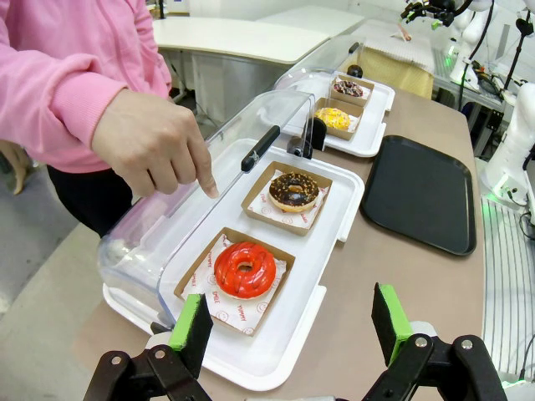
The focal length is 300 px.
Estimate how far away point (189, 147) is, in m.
0.272
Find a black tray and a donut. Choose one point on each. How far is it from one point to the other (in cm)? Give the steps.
Black tray: pixel (419, 195), depth ≈ 61.7 cm
Donut: pixel (244, 267), depth ≈ 46.1 cm
Difference across the image ≈ 39.1 cm
Depth difference = 61.7 - 46.1 = 15.6 cm
Total distance = √(difference across the image² + depth difference²) = √(39.1² + 15.6²) = 42.1 cm
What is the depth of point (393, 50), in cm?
157.7
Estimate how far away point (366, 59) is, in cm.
157.2
